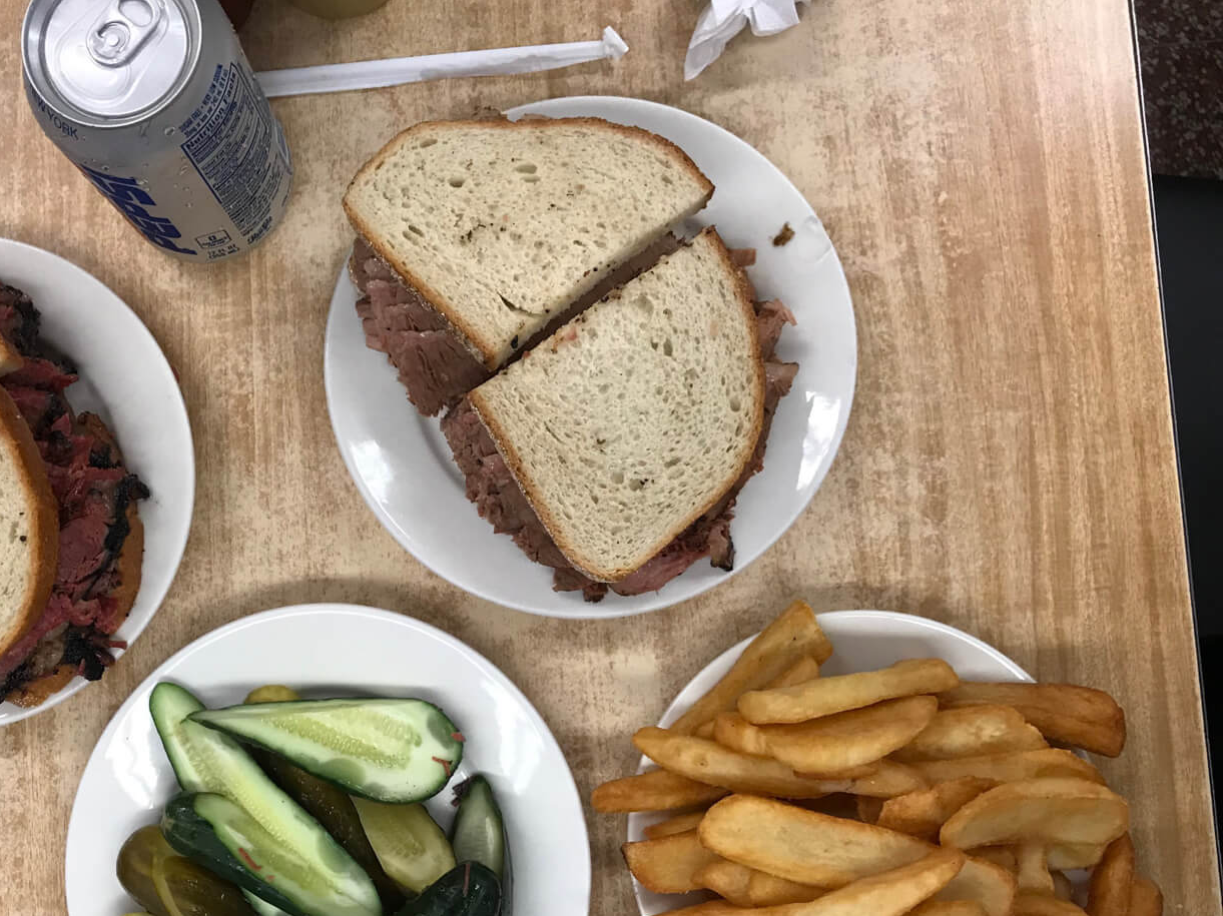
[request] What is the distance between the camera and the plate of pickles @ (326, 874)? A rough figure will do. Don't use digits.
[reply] Forty-nine centimetres.
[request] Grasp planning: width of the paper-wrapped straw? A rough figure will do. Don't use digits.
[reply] One centimetre.
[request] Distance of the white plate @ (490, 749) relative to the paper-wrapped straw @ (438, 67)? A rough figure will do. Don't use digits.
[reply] Twenty-seven centimetres.
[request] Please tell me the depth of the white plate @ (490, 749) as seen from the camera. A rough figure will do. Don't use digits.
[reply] Fifty-one centimetres.
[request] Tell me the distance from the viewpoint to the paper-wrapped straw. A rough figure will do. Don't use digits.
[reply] Fifty-four centimetres.
